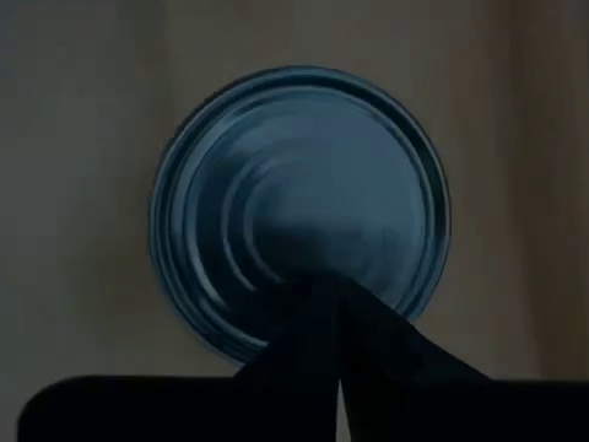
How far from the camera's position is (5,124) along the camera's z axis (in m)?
0.120

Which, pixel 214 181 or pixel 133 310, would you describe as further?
pixel 133 310

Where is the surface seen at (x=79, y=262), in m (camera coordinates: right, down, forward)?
(-0.069, 0.013, 0.127)

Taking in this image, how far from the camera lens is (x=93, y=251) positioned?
127 mm

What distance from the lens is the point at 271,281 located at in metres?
0.114

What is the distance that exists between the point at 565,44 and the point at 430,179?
0.304ft

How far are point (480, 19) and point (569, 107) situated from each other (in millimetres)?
51

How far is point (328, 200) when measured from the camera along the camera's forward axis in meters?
0.115

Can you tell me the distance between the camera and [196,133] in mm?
108

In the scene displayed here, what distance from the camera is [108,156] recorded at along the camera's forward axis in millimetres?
126

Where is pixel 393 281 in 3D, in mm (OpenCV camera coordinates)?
(29, 18, 118)

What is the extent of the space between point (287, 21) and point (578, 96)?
0.389 ft

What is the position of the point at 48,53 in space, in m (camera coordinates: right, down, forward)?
(-0.075, -0.051, 0.120)

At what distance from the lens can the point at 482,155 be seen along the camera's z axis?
151 millimetres

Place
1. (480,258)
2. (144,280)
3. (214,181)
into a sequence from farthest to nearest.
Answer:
(480,258) > (144,280) > (214,181)

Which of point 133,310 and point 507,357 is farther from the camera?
point 507,357

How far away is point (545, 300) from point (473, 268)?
3.7cm

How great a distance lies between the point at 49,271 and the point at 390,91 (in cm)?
12.9

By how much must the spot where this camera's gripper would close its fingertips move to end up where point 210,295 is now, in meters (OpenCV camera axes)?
(-0.035, 0.002, 0.004)

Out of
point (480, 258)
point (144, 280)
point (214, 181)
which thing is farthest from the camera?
point (480, 258)

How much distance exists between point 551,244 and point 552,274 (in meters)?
0.012

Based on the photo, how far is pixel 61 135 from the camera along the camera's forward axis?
0.403 ft

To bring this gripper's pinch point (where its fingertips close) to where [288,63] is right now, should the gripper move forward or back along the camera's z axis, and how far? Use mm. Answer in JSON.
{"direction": "forward", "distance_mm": 25}

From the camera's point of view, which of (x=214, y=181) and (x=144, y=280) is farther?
(x=144, y=280)

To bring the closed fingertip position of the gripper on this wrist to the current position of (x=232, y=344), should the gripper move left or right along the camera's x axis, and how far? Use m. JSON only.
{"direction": "left", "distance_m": 0.029}

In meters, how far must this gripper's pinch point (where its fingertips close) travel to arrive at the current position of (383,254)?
0.020

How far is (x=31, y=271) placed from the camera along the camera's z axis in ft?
0.408
